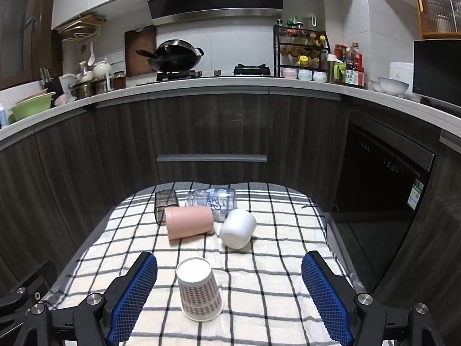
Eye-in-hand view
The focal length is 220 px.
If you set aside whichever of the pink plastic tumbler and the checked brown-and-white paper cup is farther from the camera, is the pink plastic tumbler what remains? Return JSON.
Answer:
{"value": "no"}
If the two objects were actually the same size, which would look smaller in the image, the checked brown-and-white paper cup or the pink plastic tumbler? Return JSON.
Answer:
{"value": "the pink plastic tumbler"}
